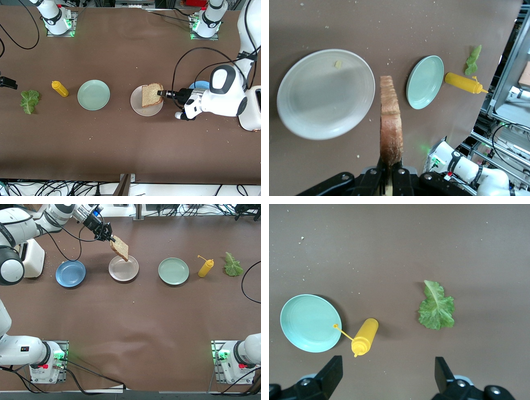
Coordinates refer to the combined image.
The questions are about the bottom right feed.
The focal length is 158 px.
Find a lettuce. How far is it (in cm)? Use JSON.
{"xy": [436, 309], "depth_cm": 48.4}
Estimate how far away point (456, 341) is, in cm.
53.0
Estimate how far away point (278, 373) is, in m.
0.58
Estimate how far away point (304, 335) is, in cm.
53.4
